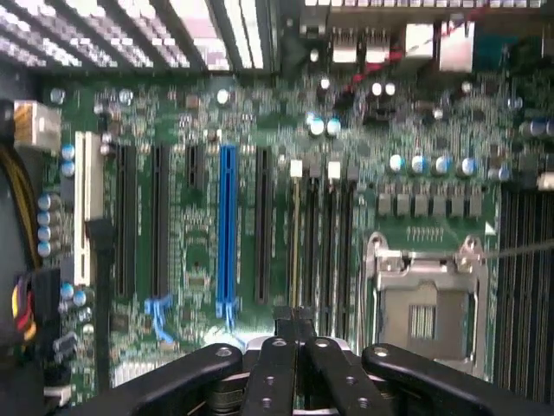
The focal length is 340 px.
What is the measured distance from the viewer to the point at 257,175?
19.8cm

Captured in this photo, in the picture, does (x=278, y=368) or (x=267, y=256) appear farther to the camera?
(x=267, y=256)

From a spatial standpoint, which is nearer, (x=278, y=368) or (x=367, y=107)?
(x=278, y=368)

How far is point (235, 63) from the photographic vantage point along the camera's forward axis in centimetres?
18.6

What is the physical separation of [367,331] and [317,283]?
41 mm

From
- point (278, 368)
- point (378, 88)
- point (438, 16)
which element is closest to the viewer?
point (278, 368)

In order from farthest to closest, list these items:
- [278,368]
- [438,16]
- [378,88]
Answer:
[378,88] > [438,16] > [278,368]

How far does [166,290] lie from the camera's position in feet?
0.666

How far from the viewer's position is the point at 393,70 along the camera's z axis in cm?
19.2

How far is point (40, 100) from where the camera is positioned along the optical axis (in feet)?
0.673

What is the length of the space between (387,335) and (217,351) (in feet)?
0.441

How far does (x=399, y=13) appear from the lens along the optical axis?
16.6 cm

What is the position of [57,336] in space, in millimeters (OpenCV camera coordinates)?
(-132, 75, 204)

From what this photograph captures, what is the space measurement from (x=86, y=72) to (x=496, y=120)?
0.243 metres

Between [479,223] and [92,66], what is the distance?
241 millimetres

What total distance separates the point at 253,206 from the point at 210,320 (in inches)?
2.89

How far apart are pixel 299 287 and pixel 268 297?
0.064ft

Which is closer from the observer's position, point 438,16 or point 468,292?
point 438,16

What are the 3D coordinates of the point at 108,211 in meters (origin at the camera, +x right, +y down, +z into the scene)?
(-0.101, 0.000, 0.205)

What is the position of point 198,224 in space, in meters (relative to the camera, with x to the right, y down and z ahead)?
(-0.046, 0.007, 0.205)

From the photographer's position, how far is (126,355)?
0.208m

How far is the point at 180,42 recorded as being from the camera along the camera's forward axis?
16.1cm

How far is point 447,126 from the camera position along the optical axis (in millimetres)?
199
